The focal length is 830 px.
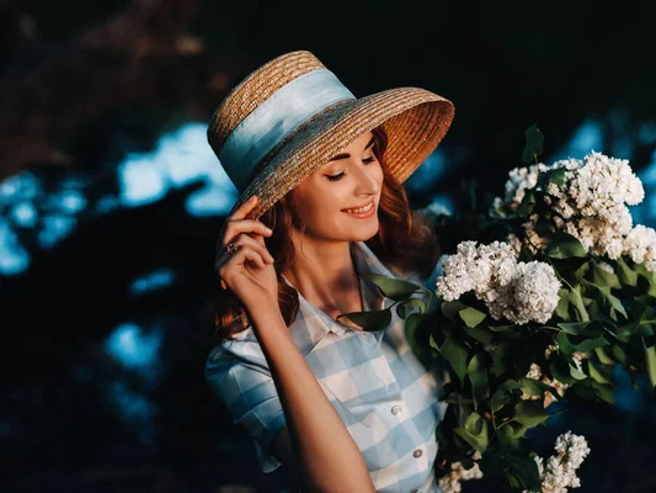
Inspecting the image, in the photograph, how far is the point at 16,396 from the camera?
328cm

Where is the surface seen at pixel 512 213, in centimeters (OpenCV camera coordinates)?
(38, -7, 172)

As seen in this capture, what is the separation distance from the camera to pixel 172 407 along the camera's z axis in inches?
131

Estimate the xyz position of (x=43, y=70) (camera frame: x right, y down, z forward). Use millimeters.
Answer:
(-1138, -702, 3329)

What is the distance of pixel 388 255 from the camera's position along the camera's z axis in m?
1.88

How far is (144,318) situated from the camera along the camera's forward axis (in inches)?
126

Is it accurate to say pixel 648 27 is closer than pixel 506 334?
No

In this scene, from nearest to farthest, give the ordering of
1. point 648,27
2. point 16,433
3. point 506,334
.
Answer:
point 506,334 < point 648,27 < point 16,433

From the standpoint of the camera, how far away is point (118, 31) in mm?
3286

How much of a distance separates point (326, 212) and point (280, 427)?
1.35 ft

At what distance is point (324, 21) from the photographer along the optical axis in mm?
3050

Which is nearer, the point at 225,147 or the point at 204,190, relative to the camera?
the point at 225,147

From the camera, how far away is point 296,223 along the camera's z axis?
5.44ft

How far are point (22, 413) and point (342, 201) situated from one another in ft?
7.40

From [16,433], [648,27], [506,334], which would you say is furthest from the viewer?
[16,433]

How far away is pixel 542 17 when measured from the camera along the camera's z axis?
9.32 ft

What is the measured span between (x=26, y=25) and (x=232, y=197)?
1.22m

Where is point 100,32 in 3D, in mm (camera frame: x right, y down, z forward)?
(-900, -845, 3285)

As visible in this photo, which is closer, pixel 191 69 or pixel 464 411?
pixel 464 411

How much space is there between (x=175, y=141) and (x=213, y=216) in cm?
39

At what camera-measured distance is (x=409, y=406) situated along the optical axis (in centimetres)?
165

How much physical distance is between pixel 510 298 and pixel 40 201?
7.87 feet

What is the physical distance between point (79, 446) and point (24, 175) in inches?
44.2
